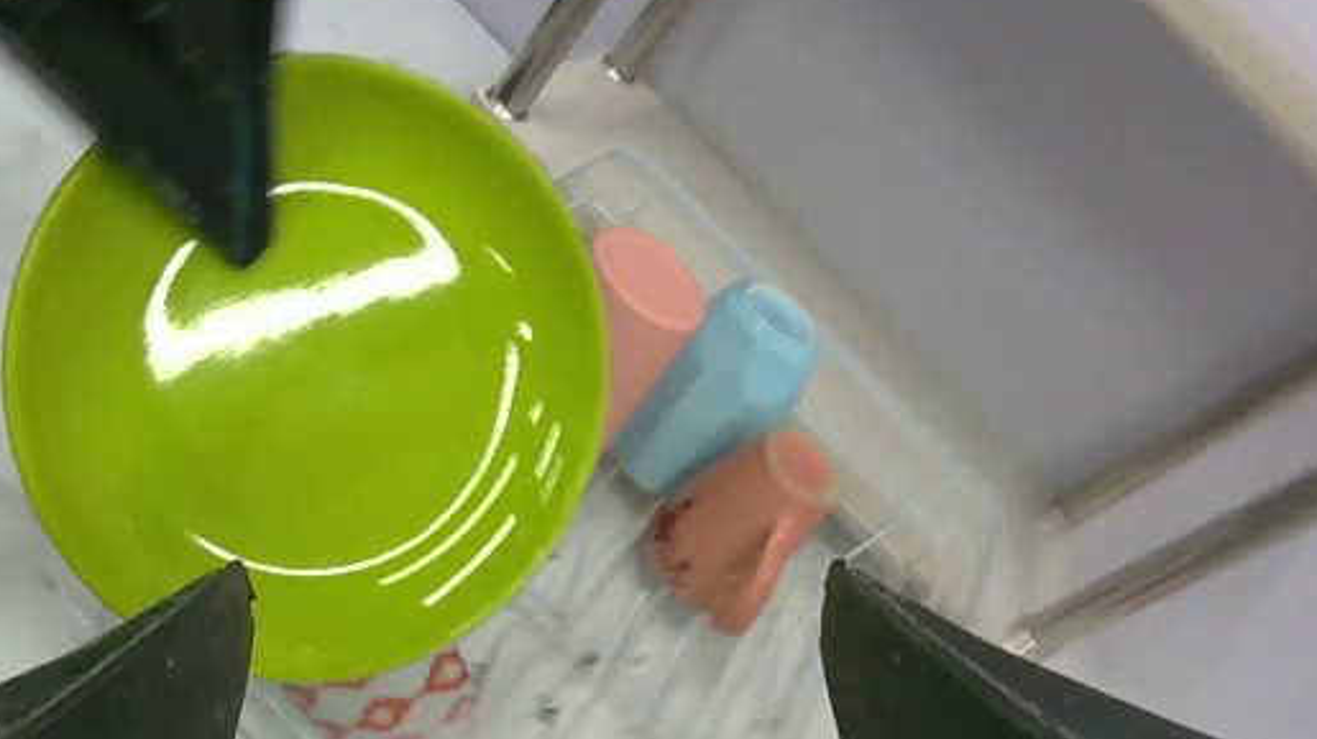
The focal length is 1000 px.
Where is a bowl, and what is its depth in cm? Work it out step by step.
Position in the image: (387, 694)
Edges: (315, 727), (474, 688)
Size in pixels = sqrt((474 - 315)^2 + (727 - 688)^2) = 164 px
Physical size ≈ 5.0 cm
Depth = focal length * physical size / size in pixels = 1000 * 5.0 / 164 = 30.5 cm
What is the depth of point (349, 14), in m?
0.716
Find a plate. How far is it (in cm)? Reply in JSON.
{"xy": [313, 364], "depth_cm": 25.7}
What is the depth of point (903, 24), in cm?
65.6
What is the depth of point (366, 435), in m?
0.264
